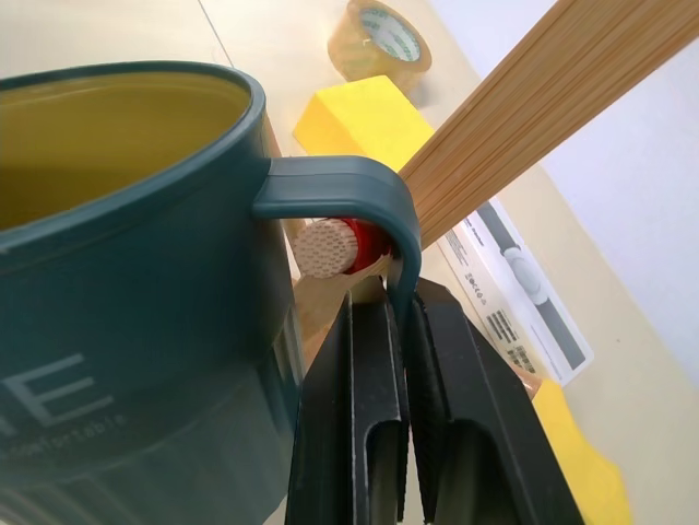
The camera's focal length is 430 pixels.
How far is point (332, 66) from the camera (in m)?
0.441
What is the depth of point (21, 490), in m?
0.073
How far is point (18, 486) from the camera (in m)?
0.072
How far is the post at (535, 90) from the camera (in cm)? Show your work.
Physical size ≈ 2.2 cm
Endpoints: (508, 56), (569, 134)
Apparent size = √((569 − 508)² + (134 − 56)²) = 99 px
Depth = focal length × physical size ÷ apparent size = 430 × 2.2 ÷ 99 = 9.6 cm
